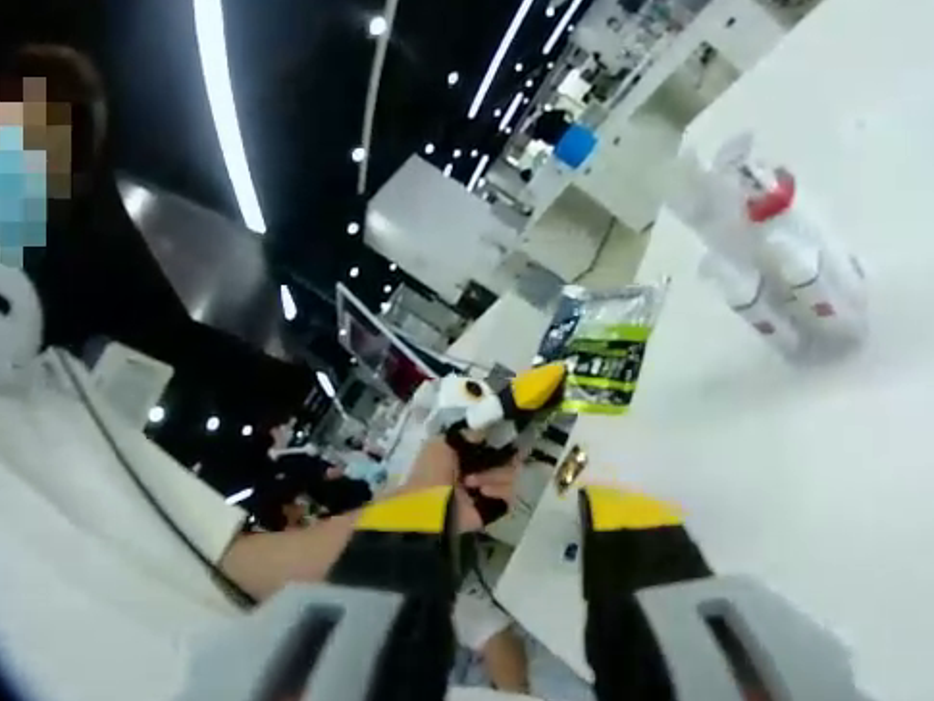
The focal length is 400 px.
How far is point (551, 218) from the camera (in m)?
3.86
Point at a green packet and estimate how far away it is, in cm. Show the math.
Position in the image: (599, 330)
Endpoints: (574, 411), (611, 289)
Span in pixels = √((611 − 574)² + (411 − 289)²) = 127 px
True span ≈ 10.5 cm
Distance = focal length × true span / span in pixels = 400 × 10.5 / 127 = 33.1 cm
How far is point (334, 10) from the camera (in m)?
2.02
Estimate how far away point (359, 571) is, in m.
0.06
